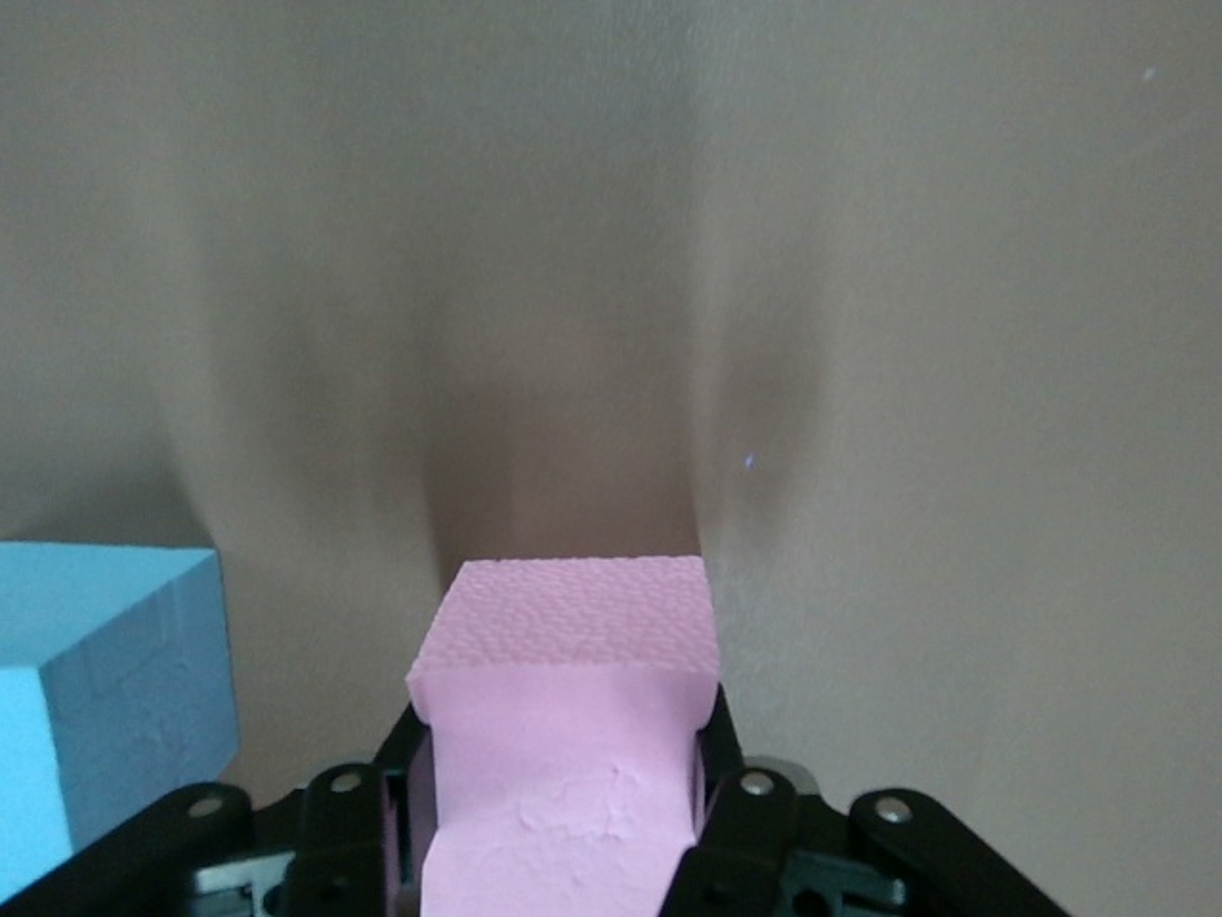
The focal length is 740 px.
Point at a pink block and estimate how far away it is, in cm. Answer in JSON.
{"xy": [562, 682], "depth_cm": 13.5}
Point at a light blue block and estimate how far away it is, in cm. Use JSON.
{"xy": [117, 682], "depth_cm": 15.3}
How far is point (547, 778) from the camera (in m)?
0.14
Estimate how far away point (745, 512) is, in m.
0.18
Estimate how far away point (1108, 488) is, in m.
0.18
